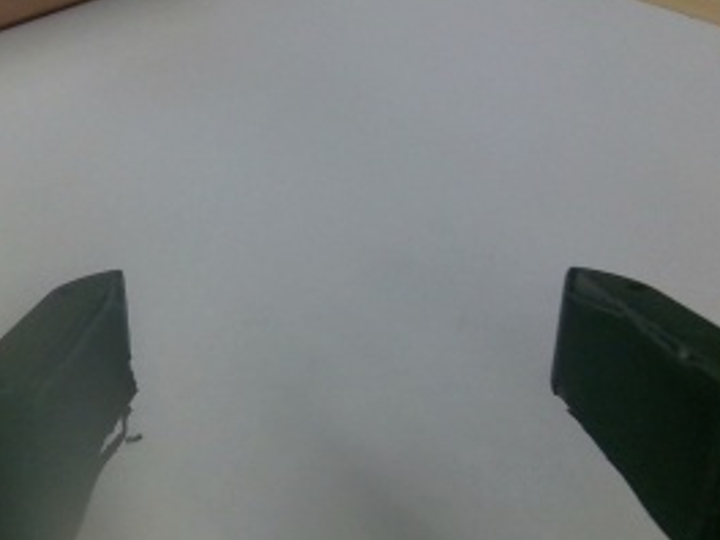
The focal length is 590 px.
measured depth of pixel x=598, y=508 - 15cm.
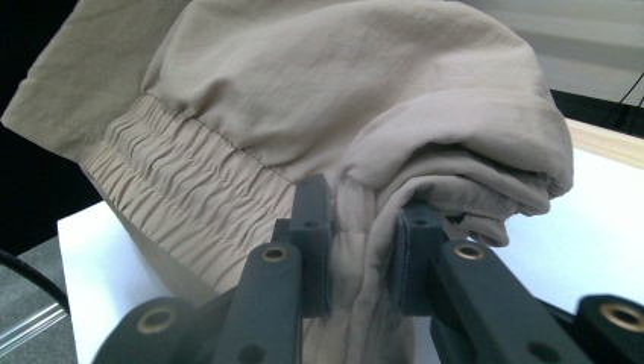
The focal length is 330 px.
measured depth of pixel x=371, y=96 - 14cm.
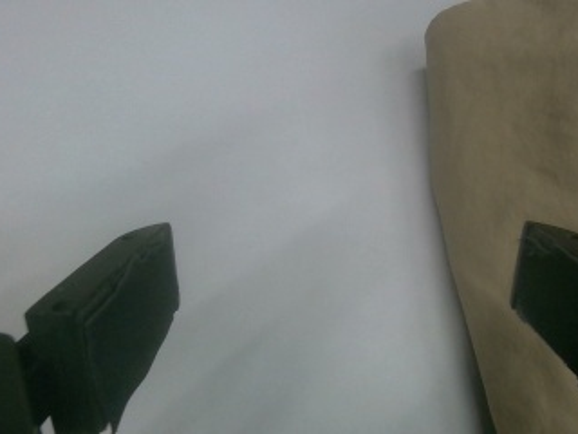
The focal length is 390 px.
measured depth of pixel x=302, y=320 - 17cm.
